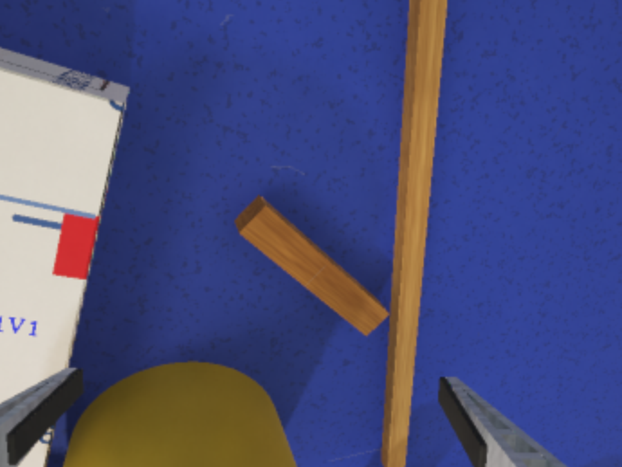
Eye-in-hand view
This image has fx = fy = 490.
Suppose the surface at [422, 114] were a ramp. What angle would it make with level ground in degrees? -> 1
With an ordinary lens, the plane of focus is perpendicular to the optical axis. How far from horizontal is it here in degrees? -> 29
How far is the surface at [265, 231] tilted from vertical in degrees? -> 90
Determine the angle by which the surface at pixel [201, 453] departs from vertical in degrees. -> 1
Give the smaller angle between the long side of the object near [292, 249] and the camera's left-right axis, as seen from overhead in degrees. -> 47
